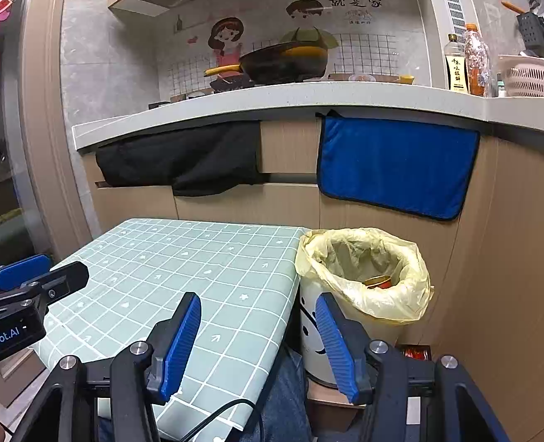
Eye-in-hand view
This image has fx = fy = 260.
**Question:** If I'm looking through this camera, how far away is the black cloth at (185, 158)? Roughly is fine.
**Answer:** It's 66 centimetres away.

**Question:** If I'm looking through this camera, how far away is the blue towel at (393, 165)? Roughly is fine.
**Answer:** It's 51 centimetres away.

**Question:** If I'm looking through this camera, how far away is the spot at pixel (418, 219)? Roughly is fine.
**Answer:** It's 54 centimetres away.

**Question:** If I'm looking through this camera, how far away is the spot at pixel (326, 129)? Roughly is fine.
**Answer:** It's 53 centimetres away.

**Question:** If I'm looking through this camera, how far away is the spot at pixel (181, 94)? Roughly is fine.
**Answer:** It's 121 centimetres away.

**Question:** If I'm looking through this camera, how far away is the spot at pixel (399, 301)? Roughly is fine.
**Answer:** It's 35 centimetres away.

